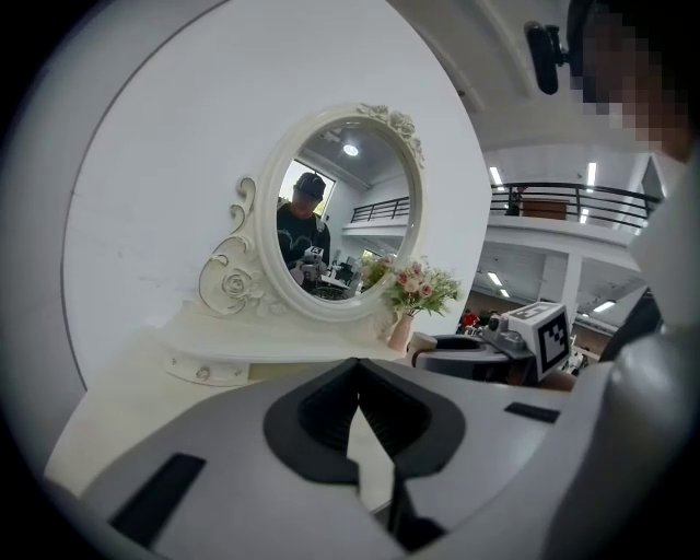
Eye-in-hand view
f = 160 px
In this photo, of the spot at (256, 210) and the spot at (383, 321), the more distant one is the spot at (383, 321).
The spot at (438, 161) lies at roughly 555 mm from the camera.
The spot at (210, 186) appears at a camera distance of 262 mm.
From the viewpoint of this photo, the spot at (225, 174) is 270 mm away.
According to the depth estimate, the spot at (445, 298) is 514 mm from the camera.
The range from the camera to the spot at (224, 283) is 306 mm.
